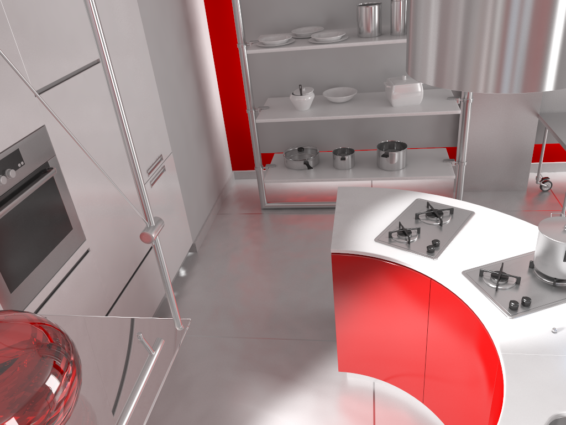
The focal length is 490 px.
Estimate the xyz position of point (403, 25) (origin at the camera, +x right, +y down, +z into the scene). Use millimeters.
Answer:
(818, -1264, 3321)

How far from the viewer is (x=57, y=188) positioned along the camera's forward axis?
2.20 m

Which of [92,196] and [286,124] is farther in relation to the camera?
[286,124]

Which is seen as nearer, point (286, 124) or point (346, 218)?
point (346, 218)

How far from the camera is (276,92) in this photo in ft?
13.7

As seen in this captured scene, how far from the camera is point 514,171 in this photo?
4.13 metres

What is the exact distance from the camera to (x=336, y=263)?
2237mm

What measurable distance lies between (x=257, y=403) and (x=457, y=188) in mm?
2421

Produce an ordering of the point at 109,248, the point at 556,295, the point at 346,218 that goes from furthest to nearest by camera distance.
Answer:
the point at 109,248, the point at 346,218, the point at 556,295

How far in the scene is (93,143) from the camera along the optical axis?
97.9 inches

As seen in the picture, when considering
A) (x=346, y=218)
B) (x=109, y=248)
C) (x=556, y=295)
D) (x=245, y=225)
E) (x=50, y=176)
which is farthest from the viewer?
(x=245, y=225)

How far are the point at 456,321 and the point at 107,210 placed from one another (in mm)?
1810

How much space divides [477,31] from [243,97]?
330 cm

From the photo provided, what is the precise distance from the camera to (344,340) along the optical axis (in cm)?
247

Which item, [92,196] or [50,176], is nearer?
[50,176]

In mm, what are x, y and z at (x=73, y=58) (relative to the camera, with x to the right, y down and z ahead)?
(-994, -729, 2322)

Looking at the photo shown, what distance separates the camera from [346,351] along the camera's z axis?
2507 mm

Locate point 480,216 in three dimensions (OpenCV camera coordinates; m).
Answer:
(0.93, 0.02, 2.31)

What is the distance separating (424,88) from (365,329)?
2339 mm

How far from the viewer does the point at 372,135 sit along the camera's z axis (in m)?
4.23

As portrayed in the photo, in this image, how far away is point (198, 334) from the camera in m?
3.08

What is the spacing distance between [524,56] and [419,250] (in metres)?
0.95

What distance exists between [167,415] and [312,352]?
87cm
